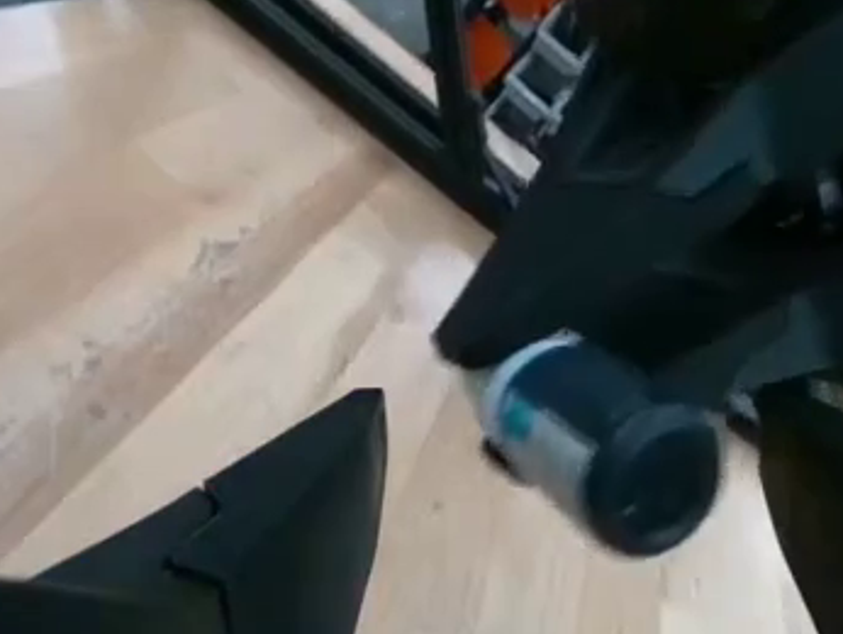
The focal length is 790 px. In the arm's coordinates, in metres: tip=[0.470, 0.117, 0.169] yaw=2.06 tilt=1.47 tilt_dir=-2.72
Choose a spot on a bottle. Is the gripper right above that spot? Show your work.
Bottle: pixel (593, 440)
Going straight down, the gripper lands at: (572, 421)
Gap right in the picture ~ -0.009 m (measured in the arm's xy plane; from this camera angle, the point appears right of the landing spot)
Gap up in the picture ~ -0.021 m
Picture right, in the arm's axes = (cos(yaw), sin(yaw)) = (cos(2.06), sin(2.06)) = (-0.470, 0.883)
Picture up, in the arm's axes = (-sin(yaw), cos(yaw)) = (-0.883, -0.470)
Move = gap right * picture right + gap up * picture up = -0.009 * (-0.470, 0.883) + (-0.021) * (-0.883, -0.470) = (0.023, 0.002) m
Goal = tip + move = (0.470, 0.117) + (0.023, 0.002) = (0.493, 0.119) m
Length of the move = sqrt(0.023**2 + 0.002**2) = 0.023 m
Lined up (within 0.02 m)? 0.023 >= 0.02, so no
